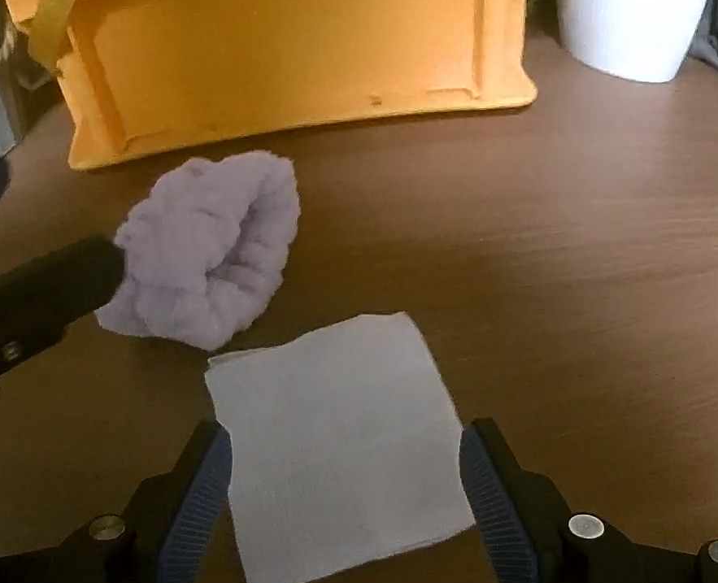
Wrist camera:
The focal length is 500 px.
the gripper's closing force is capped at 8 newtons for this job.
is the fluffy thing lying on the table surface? yes, the fluffy item is resting on the table.
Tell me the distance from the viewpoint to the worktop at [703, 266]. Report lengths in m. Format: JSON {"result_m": 0.195}
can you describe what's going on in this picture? a robot gripper is looking down at a brown wood-look table with a folded pale cloth and a fluffy lavender fabric item on it. behind them there's a yellow-orange plastic object, and the bottom of a white container shows in the top right corner.
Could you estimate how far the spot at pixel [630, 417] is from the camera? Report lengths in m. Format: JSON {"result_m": 0.152}
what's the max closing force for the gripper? 8 newtons
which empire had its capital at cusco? the inca empire
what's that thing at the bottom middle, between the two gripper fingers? it's a folded pale cloth or napkin lying flat on the table.
